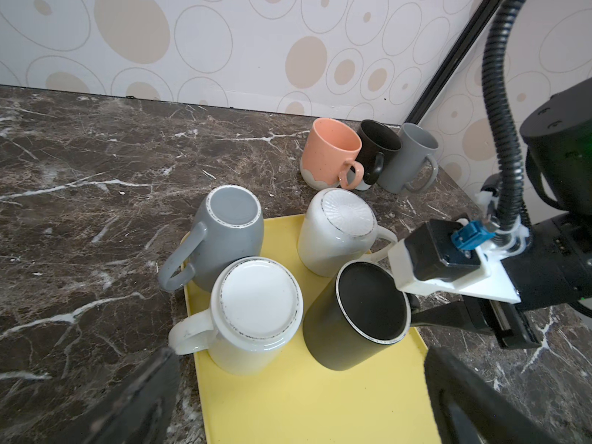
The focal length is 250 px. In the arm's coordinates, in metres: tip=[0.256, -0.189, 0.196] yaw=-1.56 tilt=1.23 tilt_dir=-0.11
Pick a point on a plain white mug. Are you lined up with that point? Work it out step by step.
Plain white mug: pixel (254, 307)
Where the gripper would land if it went straight down: (233, 426)
Offset right in the picture ≈ -0.005 m (measured parallel to the ground, though from here the point appears right of the landing spot)
Offset up in the picture ≈ 0.067 m
Picture right, in the arm's axes = (cos(yaw), sin(yaw)) = (cos(-1.56), sin(-1.56)) = (0.011, -1.000)
Picture up, in the arm's axes = (-sin(yaw), cos(yaw)) = (1.000, 0.011)
Move = offset right * picture right + offset up * picture up = -0.005 * (0.011, -1.000) + 0.067 * (1.000, 0.011) = (0.067, 0.006) m
Goal = tip + move = (0.256, -0.189) + (0.067, 0.006) = (0.323, -0.183) m
Distance to move = sqrt(0.067^2 + 0.006^2) = 0.067 m
Lined up (within 0.02 m)? 0.067 >= 0.02, so no
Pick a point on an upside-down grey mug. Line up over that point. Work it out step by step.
Upside-down grey mug: pixel (232, 226)
Where the gripper would land if it went straight down: (233, 426)
Offset right in the picture ≈ -0.036 m
Offset up in the picture ≈ 0.124 m
Picture right, in the arm's axes = (cos(yaw), sin(yaw)) = (cos(-1.56), sin(-1.56)) = (0.011, -1.000)
Picture up, in the arm's axes = (-sin(yaw), cos(yaw)) = (1.000, 0.011)
Move = offset right * picture right + offset up * picture up = -0.036 * (0.011, -1.000) + 0.124 * (1.000, 0.011) = (0.124, 0.037) m
Goal = tip + move = (0.256, -0.189) + (0.124, 0.037) = (0.380, -0.152) m
Distance to move = sqrt(0.124^2 + 0.037^2) = 0.129 m
Already lined up (within 0.02 m)? 0.129 >= 0.02, so no
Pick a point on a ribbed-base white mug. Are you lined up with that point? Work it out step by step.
Ribbed-base white mug: pixel (342, 230)
Where the gripper would land if it went straight down: (233, 426)
Offset right in the picture ≈ 0.085 m
Offset up in the picture ≈ 0.162 m
Picture right, in the arm's axes = (cos(yaw), sin(yaw)) = (cos(-1.56), sin(-1.56)) = (0.011, -1.000)
Picture up, in the arm's axes = (-sin(yaw), cos(yaw)) = (1.000, 0.011)
Move = offset right * picture right + offset up * picture up = 0.085 * (0.011, -1.000) + 0.162 * (1.000, 0.011) = (0.163, -0.083) m
Goal = tip + move = (0.256, -0.189) + (0.163, -0.083) = (0.419, -0.272) m
Distance to move = sqrt(0.163^2 + (-0.083)^2) = 0.183 m
Lined up (within 0.02 m)? 0.183 >= 0.02, so no
